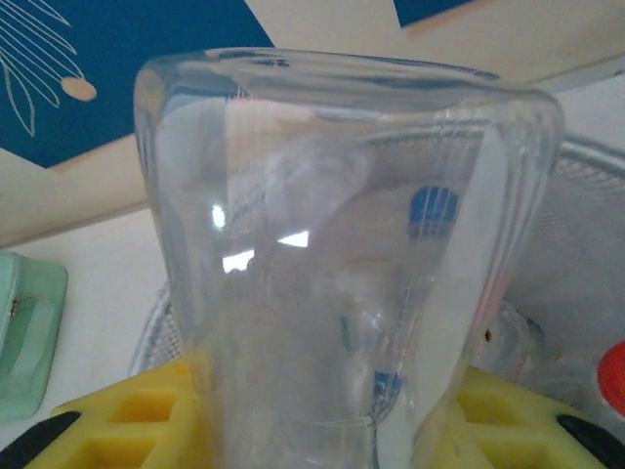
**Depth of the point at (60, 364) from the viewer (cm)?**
60.9

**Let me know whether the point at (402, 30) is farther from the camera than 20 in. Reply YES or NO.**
NO

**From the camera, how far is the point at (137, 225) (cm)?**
64.2

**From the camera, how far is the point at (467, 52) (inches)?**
16.1

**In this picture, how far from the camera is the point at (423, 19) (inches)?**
14.7

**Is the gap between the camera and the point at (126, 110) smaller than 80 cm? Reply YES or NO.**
YES

